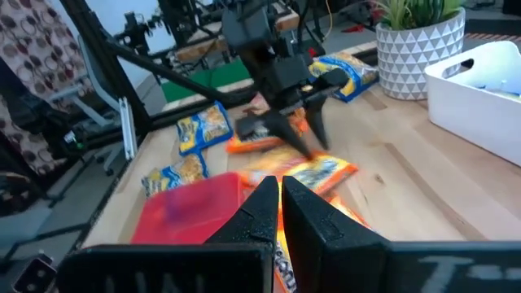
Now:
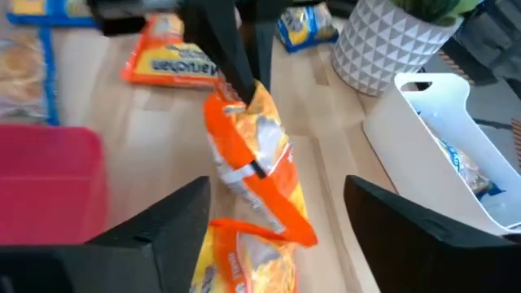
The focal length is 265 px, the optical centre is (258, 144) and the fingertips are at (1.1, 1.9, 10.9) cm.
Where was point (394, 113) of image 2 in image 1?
[441, 93]
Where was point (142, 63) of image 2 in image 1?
[236, 142]
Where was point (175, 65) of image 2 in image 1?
[252, 137]
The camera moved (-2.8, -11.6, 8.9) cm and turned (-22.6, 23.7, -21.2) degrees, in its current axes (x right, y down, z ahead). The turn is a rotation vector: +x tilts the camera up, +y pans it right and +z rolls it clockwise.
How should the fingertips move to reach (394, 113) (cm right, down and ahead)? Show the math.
Match in image 1: (441, 93)
Lens distortion: small
With the camera's turn undone = (441, 93) rotated by (22.6, -23.7, 21.2) degrees = (344, 42)
Disparity in y = 42 − 113 = -71 px
Pixels from centre = 42 − 144 = -102 px
Depth = (focal length × move down − pixels from centre × move ahead) / disparity = (265 × (-11.6) − (-102) × 8.9) / (-71) = (-3074 − (-907.8)) / (-71) = -2166.2 / (-71) = 30.5 cm
Right of the camera = (x − centre x) × depth / focal length = (394 − 258) × 30.5 / 265 = 15.7 cm
Down from the camera = (y − centre y) × depth / focal length = (113 − 144) × 30.5 / 265 = -3.6 cm
From the fingertips = (right, down, depth) − fingertips = (15.7, -3.6, 30.5) − (1.1, 1.9, 10.9) = (14.6, -5.5, 19.6) cm
Between the fingers? no
